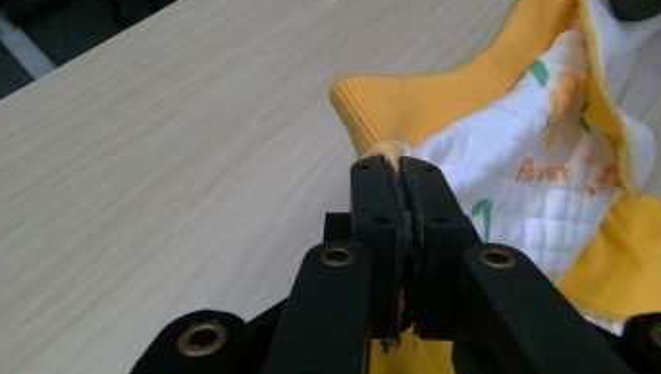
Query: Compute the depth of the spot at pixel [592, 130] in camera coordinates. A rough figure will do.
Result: 14 cm
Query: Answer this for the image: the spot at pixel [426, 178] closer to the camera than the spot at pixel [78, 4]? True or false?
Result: true
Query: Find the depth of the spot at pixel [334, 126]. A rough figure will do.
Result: 30 cm
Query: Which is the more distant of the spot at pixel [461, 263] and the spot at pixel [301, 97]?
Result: the spot at pixel [301, 97]
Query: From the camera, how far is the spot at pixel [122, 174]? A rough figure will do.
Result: 29 cm
